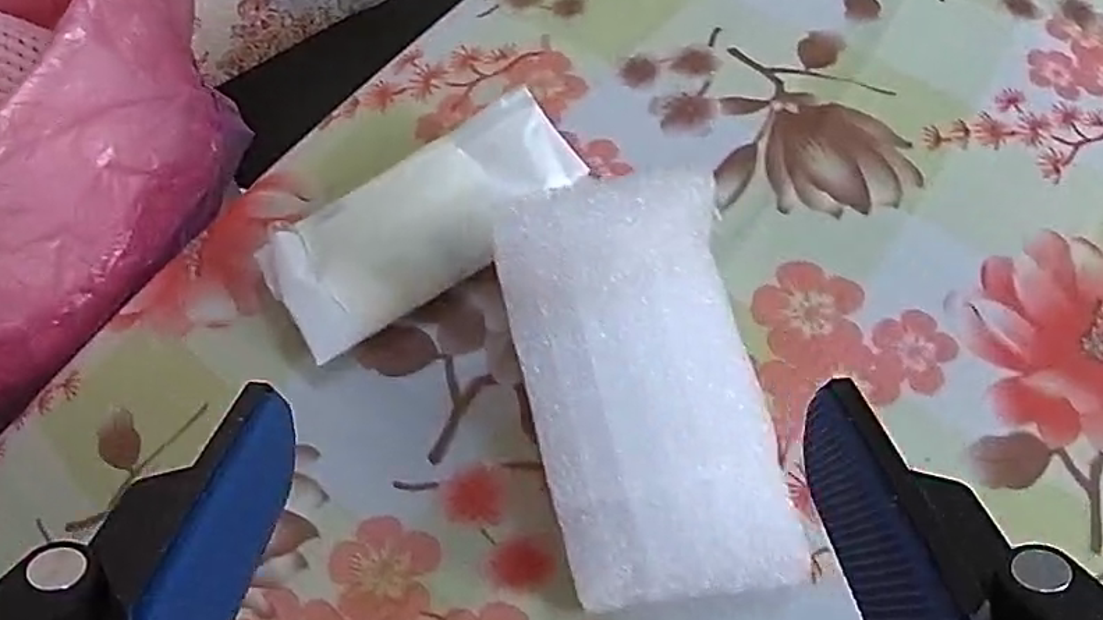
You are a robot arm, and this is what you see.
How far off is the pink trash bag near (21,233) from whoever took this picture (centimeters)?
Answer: The camera is 22.9 centimeters from the pink trash bag near (21,233).
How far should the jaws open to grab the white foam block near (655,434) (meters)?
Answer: 0.050 meters
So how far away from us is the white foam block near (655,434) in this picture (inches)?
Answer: It's about 7.0 inches away.
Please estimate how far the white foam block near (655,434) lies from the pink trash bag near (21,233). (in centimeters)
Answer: ~19.6 centimeters
